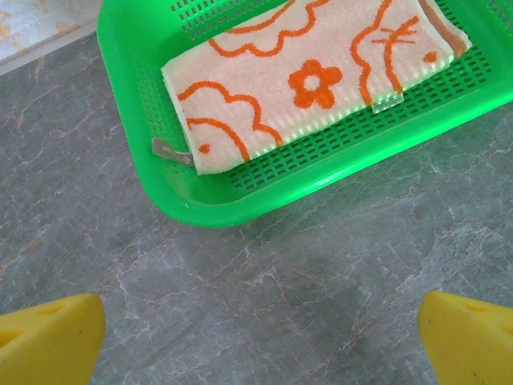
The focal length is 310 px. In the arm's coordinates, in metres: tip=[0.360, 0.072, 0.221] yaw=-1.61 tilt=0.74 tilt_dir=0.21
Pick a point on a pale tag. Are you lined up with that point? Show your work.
Pale tag: at (387, 102)
Spot straight below the gripper: (309, 283)
Error right in the image ≈ 0.082 m
Error up in the image ≈ 0.167 m
Image right, in the arm's axes = (cos(yaw), sin(yaw)) = (cos(-1.61), sin(-1.61)) = (-0.039, -0.999)
Image up, in the arm's axes = (-sin(yaw), cos(yaw)) = (0.999, -0.039)
Move = error right × image right + error up × image up = 0.082 × (-0.039, -0.999) + 0.167 × (0.999, -0.039) = (0.164, -0.088) m
New position = tip + move = (0.360, 0.072) + (0.164, -0.088) = (0.524, -0.016) m
Length of the move = √(0.164² + (-0.088)²) = 0.186 m
Lined up (within 0.02 m)? 0.186 ≥ 0.02, so no
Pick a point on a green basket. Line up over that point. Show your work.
Green basket: at (136, 96)
Spot straight below the gripper: (309, 283)
Error right in the image ≈ -0.131 m
Error up in the image ≈ 0.152 m
Image right, in the arm's axes = (cos(yaw), sin(yaw)) = (cos(-1.61), sin(-1.61)) = (-0.039, -0.999)
Image up, in the arm's axes = (-sin(yaw), cos(yaw)) = (0.999, -0.039)
Move = error right × image right + error up × image up = -0.131 × (-0.039, -0.999) + 0.152 × (0.999, -0.039) = (0.157, 0.125) m
New position = tip + move = (0.360, 0.072) + (0.157, 0.125) = (0.517, 0.197) m
Length of the move = √(0.157² + 0.125²) = 0.201 m
Already lined up (within 0.02 m)? 0.201 ≥ 0.02, so no
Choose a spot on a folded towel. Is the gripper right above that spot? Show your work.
Folded towel: at (304, 80)
Spot straight below the gripper: (309, 283)
Error right in the image ≈ 0.006 m
Error up in the image ≈ 0.184 m
Image right, in the arm's axes = (cos(yaw), sin(yaw)) = (cos(-1.61), sin(-1.61)) = (-0.039, -0.999)
Image up, in the arm's axes = (-sin(yaw), cos(yaw)) = (0.999, -0.039)
Move = error right × image right + error up × image up = 0.006 × (-0.039, -0.999) + 0.184 × (0.999, -0.039) = (0.184, -0.013) m
New position = tip + move = (0.360, 0.072) + (0.184, -0.013) = (0.544, 0.059) m
Length of the move = √(0.184² + (-0.013)²) = 0.184 m
Lined up (within 0.02 m)? 0.184 ≥ 0.02, so no
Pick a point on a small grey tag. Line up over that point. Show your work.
Small grey tag: at (165, 150)
Spot straight below the gripper: (309, 283)
Error right in the image ≈ -0.104 m
Error up in the image ≈ 0.104 m
Image right, in the arm's axes = (cos(yaw), sin(yaw)) = (cos(-1.61), sin(-1.61)) = (-0.039, -0.999)
Image up, in the arm's axes = (-sin(yaw), cos(yaw)) = (0.999, -0.039)
Move = error right × image right + error up × image up = -0.104 × (-0.039, -0.999) + 0.104 × (0.999, -0.039) = (0.108, 0.100) m
New position = tip + move = (0.360, 0.072) + (0.108, 0.100) = (0.468, 0.172) m
Length of the move = √(0.108² + 0.100²) = 0.147 m
Already lined up (within 0.02 m)? 0.147 ≥ 0.02, so no
